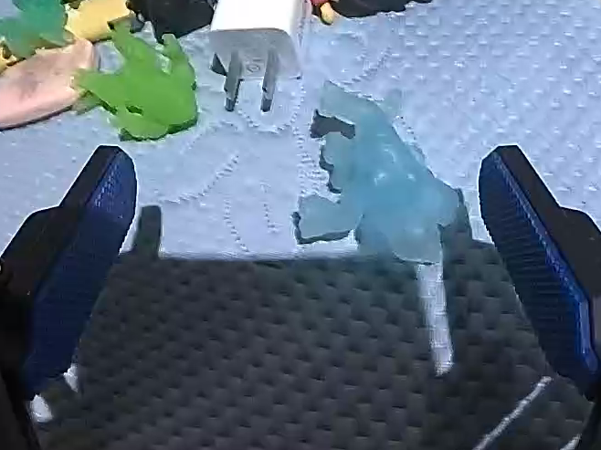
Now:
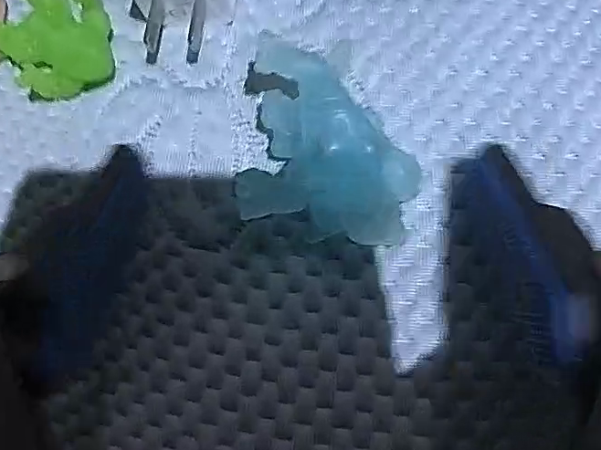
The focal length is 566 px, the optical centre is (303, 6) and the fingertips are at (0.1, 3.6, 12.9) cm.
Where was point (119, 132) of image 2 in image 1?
[201, 169]
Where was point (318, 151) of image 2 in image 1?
[369, 181]
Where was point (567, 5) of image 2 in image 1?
[594, 58]
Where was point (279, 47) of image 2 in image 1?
[340, 96]
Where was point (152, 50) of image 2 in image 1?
[231, 99]
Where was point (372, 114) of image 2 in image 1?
[417, 151]
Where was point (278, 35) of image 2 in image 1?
[340, 86]
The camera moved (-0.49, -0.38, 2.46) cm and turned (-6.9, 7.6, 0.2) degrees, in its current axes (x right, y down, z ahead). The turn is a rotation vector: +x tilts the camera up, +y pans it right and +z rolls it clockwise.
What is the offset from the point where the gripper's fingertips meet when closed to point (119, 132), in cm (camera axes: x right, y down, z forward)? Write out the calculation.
Match in image 1: (201, 169)
Lens distortion: large, but it mostly cancels out here
With the camera's turn undone = (201, 169) rotated by (6.9, -7.6, -0.2) degrees = (125, 102)
Shift in y = 102 − 132 = -30 px
Pixels from centre = 102 − 6 = 96 px
Depth = (focal length × move down − pixels from centre × move ahead) / shift = (566 × (-0.38) − 96 × 2.46) / (-30) = (-215.08 − 236.16) / (-30) = -451.24 / (-30) = 15.0 cm
Right of the camera ≈ -5.2 cm
Down from the camera ≈ 3.6 cm
From the fingertips = (right, down, depth) − fingertips = (-5.2, 3.6, 15.0) − (0.1, 3.6, 12.9) = (-5.3, 0.0, 2.1) cm
Would closing now pinch that exact spot? no
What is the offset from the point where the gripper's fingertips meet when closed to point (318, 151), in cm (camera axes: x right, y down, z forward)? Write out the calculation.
Match in image 1: (369, 181)
Lens distortion: too large to triangulate
Depth by eye ≈ 12.4 cm
Right of the camera = (x − centre x) × depth / focal length = (318 − 303) × 12.4 / 566 = 0.3 cm
Down from the camera = (y − centre y) × depth / focal length = (151 − 6) × 12.4 / 566 = 3.2 cm
From the fingertips = (right, down, depth) − fingertips = (0.3, 3.2, 12.4) − (0.1, 3.6, 12.9) = (0.2, -0.4, -0.5) cm
Would closing now pinch that exact spot? yes
